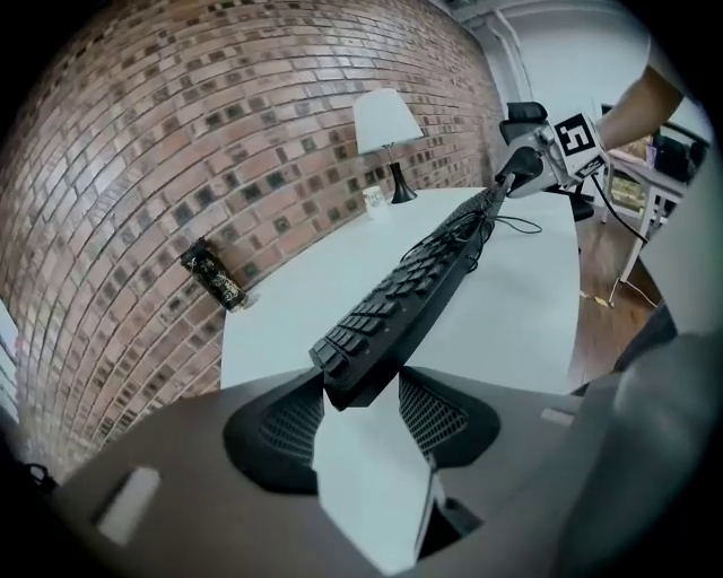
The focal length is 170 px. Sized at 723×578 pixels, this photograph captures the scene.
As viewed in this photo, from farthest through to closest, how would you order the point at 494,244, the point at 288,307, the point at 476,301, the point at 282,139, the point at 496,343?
the point at 282,139, the point at 288,307, the point at 494,244, the point at 476,301, the point at 496,343

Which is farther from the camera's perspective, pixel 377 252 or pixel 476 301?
pixel 377 252

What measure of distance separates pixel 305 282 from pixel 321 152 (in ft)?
1.410

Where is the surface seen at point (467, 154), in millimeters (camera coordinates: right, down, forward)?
(765, -950, 918)

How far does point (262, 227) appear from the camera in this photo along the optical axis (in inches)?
17.28

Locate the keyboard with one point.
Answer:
(418, 283)

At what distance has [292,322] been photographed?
10.67 inches

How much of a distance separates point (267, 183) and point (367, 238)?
13.00 inches

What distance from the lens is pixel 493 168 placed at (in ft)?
4.138

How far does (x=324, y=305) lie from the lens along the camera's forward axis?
0.273m

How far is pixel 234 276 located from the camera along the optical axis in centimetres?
43.1

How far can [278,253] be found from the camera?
48.9cm

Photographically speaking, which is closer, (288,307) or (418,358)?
(418,358)

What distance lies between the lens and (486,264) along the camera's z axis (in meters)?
0.205

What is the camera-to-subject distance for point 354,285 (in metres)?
0.285

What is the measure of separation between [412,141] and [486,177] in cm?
111.3

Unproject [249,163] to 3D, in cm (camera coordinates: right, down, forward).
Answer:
(-30.3, -33.8, 35.6)

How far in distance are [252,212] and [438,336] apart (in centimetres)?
52.3
